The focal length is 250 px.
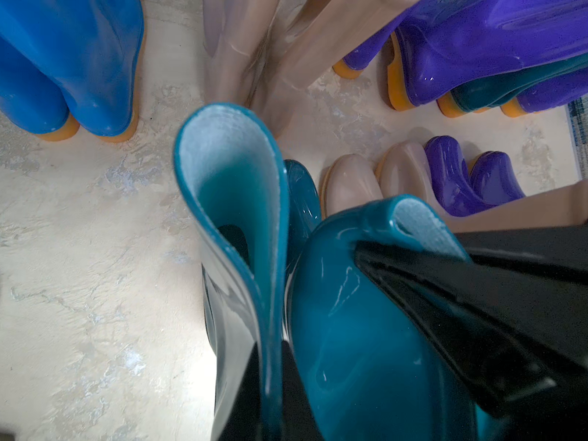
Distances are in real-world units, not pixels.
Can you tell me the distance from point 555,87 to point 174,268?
668 mm

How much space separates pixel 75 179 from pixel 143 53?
188mm

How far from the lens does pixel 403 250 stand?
10.7 centimetres

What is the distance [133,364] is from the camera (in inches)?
11.18

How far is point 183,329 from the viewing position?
30.5 cm

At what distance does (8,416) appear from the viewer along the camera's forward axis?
244 mm

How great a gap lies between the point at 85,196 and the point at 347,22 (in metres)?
0.335

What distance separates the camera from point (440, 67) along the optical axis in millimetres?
361

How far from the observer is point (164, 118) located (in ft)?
1.069

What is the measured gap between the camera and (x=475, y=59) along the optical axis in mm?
332

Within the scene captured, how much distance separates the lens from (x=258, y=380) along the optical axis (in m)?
0.068

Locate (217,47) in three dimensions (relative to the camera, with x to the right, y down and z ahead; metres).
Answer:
(-0.076, -0.160, 0.234)

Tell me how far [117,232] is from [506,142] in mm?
687

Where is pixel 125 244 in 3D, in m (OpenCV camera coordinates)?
(-0.213, 0.028, 0.295)

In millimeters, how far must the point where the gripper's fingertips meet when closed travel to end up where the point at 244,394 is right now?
33

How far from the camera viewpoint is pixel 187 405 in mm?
297

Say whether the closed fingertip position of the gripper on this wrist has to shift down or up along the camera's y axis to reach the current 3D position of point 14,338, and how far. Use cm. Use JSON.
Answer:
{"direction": "down", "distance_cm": 7.5}

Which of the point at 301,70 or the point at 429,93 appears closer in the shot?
the point at 301,70

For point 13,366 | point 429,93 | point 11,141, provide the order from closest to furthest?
1. point 13,366
2. point 11,141
3. point 429,93

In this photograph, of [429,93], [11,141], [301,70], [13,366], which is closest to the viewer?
[301,70]

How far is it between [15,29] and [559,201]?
1.060 ft

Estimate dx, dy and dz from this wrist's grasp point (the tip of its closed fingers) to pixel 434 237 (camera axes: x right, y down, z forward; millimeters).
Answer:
(62, -42, 5)

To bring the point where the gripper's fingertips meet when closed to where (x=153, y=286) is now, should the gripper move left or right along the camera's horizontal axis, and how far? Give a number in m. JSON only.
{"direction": "left", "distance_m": 0.171}

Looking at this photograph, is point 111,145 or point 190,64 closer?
point 111,145

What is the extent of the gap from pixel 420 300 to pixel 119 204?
33.8 cm

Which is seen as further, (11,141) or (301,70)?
(11,141)

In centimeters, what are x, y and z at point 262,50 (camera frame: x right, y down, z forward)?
(-3.3, -16.1, 24.3)
